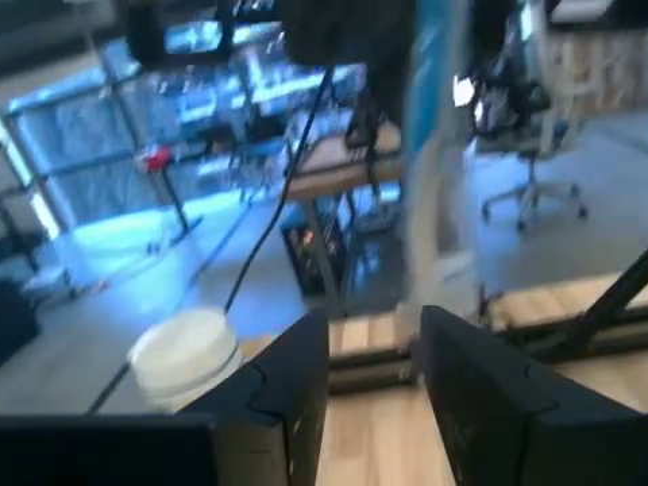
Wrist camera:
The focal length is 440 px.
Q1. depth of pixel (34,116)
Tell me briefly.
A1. Around 4.73 m.

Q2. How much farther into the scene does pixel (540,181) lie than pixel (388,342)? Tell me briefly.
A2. Close to 2.36 m.

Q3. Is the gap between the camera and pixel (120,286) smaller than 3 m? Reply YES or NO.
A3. NO

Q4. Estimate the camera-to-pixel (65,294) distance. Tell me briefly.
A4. 3.95 m.

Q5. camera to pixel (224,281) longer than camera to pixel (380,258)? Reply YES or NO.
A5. YES

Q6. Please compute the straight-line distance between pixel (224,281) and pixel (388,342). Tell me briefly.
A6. My estimate is 2.74 m.

